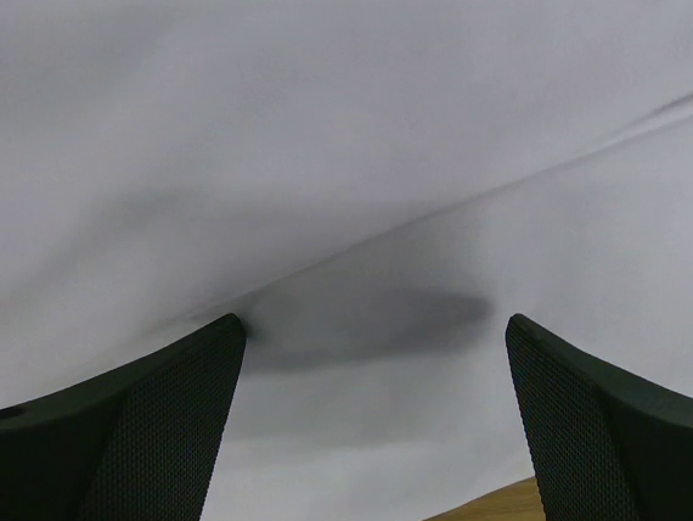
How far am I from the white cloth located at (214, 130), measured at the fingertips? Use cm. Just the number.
7.2

